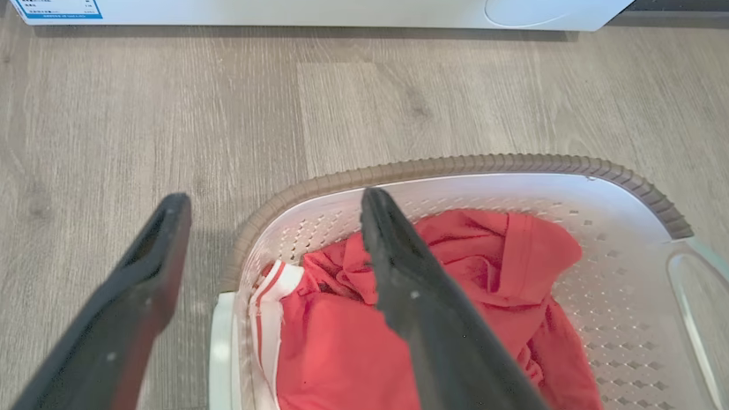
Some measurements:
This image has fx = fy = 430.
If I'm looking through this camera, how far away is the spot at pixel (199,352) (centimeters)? 34.4 centimeters
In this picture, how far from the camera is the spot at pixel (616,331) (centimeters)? 35.2 centimeters
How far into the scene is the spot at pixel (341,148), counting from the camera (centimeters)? 42.3 centimeters
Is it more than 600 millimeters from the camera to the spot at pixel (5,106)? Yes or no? no
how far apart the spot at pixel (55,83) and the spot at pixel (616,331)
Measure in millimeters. 511 millimeters
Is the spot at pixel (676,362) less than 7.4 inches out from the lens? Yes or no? no
